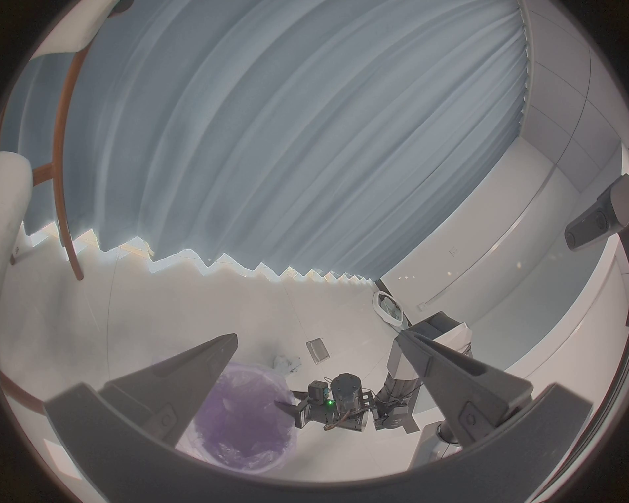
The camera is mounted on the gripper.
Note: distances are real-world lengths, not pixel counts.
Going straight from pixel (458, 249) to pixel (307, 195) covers 195.5 centimeters.
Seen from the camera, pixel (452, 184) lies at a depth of 109.5 centimeters.
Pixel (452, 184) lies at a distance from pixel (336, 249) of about 110.0 centimeters.
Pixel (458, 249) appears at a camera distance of 161.8 centimeters.
